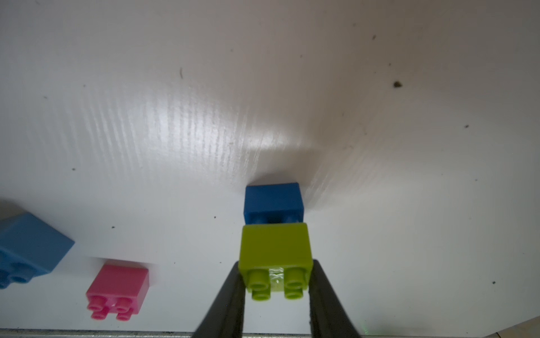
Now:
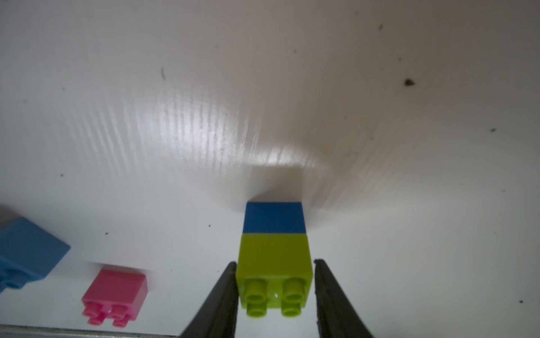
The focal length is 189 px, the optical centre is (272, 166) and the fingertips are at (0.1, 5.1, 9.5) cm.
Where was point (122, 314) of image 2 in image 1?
[127, 306]
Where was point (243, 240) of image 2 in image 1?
[245, 232]
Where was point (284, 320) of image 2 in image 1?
[287, 302]
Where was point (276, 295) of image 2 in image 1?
[278, 282]
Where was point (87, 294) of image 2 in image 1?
[91, 288]
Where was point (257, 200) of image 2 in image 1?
[256, 183]
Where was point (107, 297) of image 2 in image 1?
[111, 290]
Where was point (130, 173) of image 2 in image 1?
[141, 166]
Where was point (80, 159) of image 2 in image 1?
[94, 153]
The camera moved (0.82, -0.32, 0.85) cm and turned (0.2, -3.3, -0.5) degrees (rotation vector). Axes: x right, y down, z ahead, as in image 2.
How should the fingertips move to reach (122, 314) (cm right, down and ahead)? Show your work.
Match in image 1: (127, 306)
Lens distortion: small
With the camera's turn undone = (127, 306) rotated by (-0.2, 3.3, 0.5) degrees = (142, 300)
Shift in x = 142 − 122 = 20 px
Pixels from centre = 142 − 272 = -130 px
Depth = (focal length × move right − pixels from centre × move ahead) / shift = (189 × 0.82 − (-130) × 0.85) / 20 = (154.98 − (-110.5)) / 20 = 265.48 / 20 = 13.3 cm
Right of the camera ≈ -10.6 cm
Down from the camera ≈ 9.7 cm
From the fingertips = (right, down, depth) − fingertips = (-10.6, 9.7, 13.3) − (0.1, 5.1, 9.5) = (-10.7, 4.6, 3.8) cm
Would the fingertips close on that exact spot? no
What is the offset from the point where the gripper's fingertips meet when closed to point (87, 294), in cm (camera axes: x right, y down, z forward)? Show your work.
Match in image 1: (91, 288)
Lens distortion: small
With the camera's turn undone = (91, 288) rotated by (-0.2, 3.3, 0.5) degrees = (109, 281)
Shift in x = 109 − 87 = 22 px
Pixels from centre = 109 − 272 = -163 px
Depth = (focal length × move right − pixels from centre × move ahead) / shift = (189 × 0.82 − (-163) × 0.85) / 22 = (154.98 − (-138.55)) / 22 = 293.53 / 22 = 13.3 cm
Right of the camera ≈ -13.1 cm
Down from the camera ≈ 8.3 cm
From the fingertips = (right, down, depth) − fingertips = (-13.1, 8.3, 13.3) − (0.1, 5.1, 9.5) = (-13.2, 3.2, 3.8) cm
Would the fingertips close on that exact spot? no
